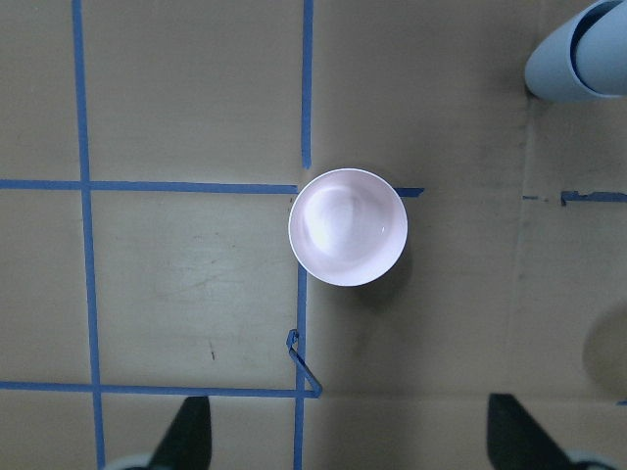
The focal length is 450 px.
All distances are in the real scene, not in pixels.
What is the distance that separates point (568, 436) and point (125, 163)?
601mm

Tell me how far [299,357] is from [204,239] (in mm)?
174

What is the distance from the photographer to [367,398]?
1.747 feet

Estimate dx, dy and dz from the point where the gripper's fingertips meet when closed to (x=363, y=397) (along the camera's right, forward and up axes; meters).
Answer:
(0.042, 0.372, -0.133)

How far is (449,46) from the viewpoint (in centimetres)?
46.8

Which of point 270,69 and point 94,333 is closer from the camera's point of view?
point 270,69

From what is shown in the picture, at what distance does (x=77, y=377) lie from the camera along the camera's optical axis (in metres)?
0.532

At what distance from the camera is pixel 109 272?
1.675ft

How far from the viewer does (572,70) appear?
1.225ft

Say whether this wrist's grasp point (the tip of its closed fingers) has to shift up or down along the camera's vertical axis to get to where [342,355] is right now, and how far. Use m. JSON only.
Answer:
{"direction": "down", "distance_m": 0.082}

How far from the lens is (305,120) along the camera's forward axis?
0.481 metres

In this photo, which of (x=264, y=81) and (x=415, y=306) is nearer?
(x=264, y=81)

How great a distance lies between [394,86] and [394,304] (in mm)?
237

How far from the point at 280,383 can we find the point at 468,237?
27.3 centimetres

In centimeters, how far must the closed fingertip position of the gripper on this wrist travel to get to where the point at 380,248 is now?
32.9

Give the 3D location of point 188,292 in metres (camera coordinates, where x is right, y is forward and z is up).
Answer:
(-0.146, 0.513, -0.066)

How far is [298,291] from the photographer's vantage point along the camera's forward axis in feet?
1.681

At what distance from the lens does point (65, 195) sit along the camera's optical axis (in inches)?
19.56

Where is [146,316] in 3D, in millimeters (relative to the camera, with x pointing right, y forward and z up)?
(-196, 519, -94)

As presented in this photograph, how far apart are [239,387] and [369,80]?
0.375 m

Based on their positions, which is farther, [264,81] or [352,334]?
[352,334]

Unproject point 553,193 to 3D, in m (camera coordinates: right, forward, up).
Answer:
(0.255, 0.492, 0.045)

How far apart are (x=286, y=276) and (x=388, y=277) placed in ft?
0.375

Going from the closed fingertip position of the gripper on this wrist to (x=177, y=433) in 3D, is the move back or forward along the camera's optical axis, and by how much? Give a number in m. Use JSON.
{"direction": "back", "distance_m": 0.041}

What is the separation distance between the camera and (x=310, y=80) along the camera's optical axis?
0.475 m
